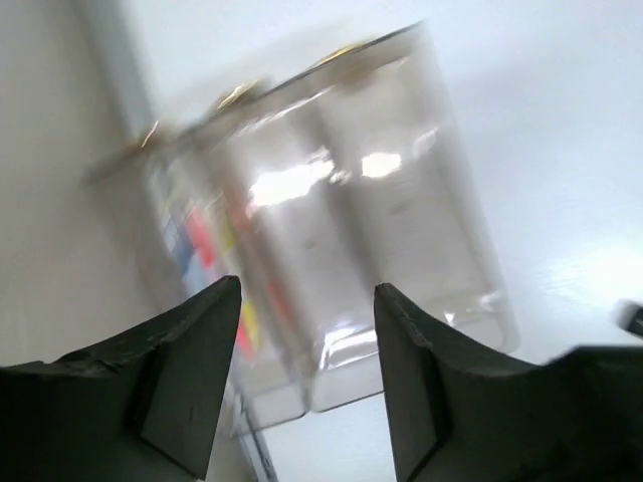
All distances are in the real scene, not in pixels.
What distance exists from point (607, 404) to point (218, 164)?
31.2 centimetres

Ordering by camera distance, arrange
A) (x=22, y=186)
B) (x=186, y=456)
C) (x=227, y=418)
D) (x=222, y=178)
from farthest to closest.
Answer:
(x=227, y=418), (x=222, y=178), (x=22, y=186), (x=186, y=456)

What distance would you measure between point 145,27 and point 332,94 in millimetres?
153

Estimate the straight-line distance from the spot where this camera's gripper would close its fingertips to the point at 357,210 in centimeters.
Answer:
17.9

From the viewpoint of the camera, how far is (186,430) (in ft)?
0.308

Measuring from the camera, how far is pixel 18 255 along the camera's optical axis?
0.210 m

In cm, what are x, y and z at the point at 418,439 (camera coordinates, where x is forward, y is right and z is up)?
(8.4, 2.1, -4.2)

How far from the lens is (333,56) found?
29.5 centimetres

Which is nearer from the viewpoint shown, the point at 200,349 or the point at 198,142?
the point at 200,349

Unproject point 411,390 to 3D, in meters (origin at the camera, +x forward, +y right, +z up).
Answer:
(0.091, 0.021, -0.034)

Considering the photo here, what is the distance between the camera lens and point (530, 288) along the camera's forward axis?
32.5 centimetres

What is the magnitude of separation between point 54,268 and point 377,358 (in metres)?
0.253

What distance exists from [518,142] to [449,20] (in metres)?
0.104

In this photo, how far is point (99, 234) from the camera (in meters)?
0.276

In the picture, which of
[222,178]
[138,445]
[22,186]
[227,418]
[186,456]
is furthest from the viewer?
[227,418]

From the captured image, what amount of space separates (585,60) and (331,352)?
0.302 m

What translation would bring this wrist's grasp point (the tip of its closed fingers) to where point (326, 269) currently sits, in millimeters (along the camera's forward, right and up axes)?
(182, 10, -4)

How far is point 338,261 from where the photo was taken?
12.97 inches

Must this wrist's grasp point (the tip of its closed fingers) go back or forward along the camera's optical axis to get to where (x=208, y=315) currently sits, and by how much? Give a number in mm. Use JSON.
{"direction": "back", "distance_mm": 39}

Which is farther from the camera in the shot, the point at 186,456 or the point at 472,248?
the point at 472,248

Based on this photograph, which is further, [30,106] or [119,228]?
[119,228]

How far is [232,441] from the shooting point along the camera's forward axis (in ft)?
1.219

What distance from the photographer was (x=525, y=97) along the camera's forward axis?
0.293 meters

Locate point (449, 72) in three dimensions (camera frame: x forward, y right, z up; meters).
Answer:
(0.293, 0.096, 0.128)

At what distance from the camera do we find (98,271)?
26.8 cm

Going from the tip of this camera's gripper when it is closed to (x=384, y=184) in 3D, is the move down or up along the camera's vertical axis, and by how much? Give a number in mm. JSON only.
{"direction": "up", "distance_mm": 65}

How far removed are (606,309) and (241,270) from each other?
30.6cm
